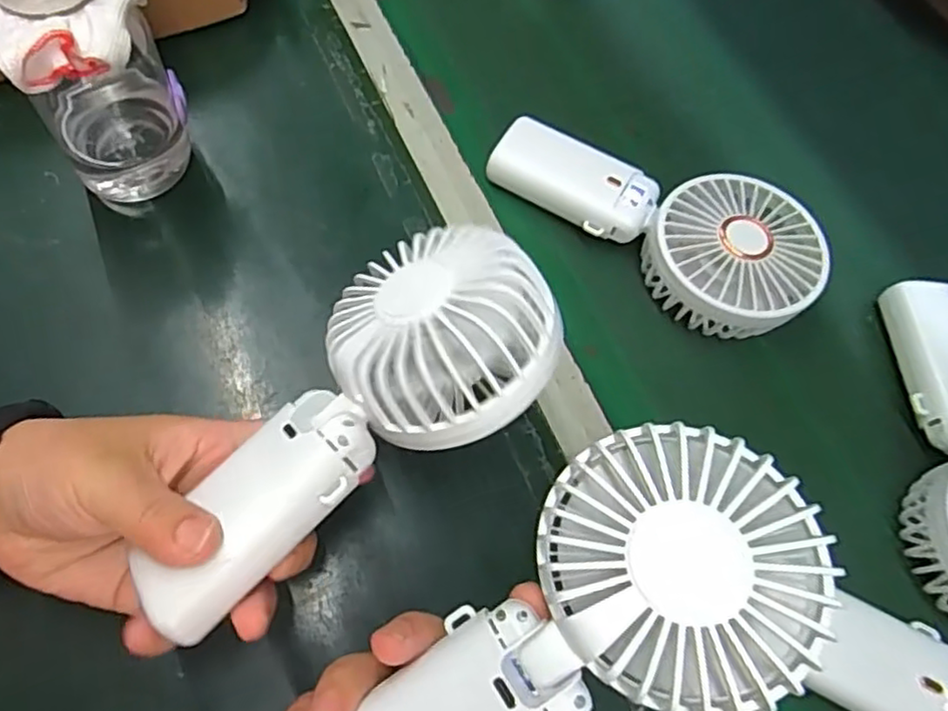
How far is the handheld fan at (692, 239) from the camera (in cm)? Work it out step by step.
Edge pixels: (499, 138), (818, 299)
Physical span: about 20.6 cm
Span in pixels = sqrt((818 - 499)^2 + (299 - 138)^2) = 357 px
Focal length: about 670 px
Depth = focal length * physical span / span in pixels = 670 * 20.6 / 357 = 38.7 cm
